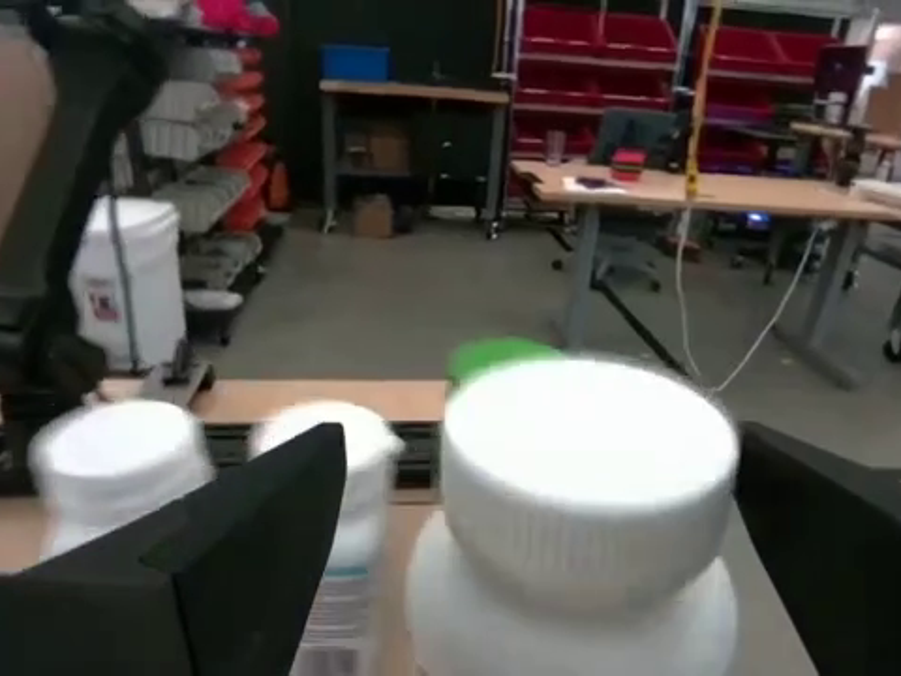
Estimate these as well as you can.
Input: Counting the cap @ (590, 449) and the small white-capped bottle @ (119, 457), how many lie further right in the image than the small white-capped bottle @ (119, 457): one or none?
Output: One
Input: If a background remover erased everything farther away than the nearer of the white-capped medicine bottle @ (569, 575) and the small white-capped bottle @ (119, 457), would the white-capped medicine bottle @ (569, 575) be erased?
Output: No
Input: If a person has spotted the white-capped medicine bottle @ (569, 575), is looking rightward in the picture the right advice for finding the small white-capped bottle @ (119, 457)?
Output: No
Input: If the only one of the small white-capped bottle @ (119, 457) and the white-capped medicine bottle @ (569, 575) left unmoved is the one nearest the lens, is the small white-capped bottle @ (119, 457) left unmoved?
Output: No
